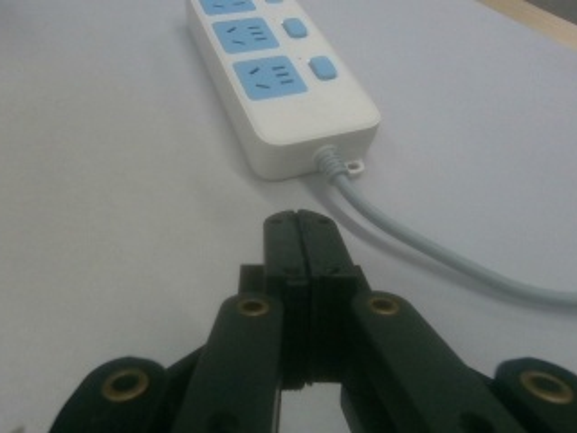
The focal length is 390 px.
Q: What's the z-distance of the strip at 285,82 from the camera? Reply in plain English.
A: The strip at 285,82 appears at a camera distance of 21.7 centimetres.
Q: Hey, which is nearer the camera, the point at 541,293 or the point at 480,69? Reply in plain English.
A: The point at 541,293 and the point at 480,69 differ in depth, and the closer of them is the point at 541,293.
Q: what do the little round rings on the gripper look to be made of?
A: They look like brass or a similar gold-coloured metal.
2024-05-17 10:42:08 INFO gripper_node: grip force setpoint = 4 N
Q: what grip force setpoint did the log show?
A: The log shows a grip force setpoint of 4 N.
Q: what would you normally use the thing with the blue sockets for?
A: It's for plugging several electrical devices into one power supply.
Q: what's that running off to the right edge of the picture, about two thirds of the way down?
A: That's a grey power cable.
